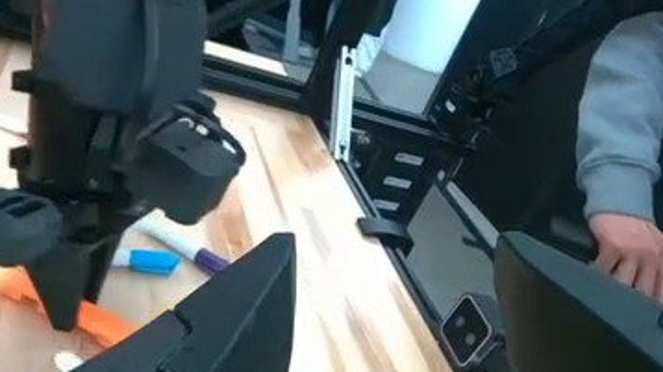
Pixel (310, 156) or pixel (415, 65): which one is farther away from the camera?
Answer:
Pixel (415, 65).
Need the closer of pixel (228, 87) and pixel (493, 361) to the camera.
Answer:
Pixel (493, 361).
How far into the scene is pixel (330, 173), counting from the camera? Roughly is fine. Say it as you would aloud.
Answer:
Sixty-nine centimetres.
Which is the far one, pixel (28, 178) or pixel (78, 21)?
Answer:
Pixel (28, 178).
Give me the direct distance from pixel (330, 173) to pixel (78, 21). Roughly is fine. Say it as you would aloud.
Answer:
Forty-eight centimetres.
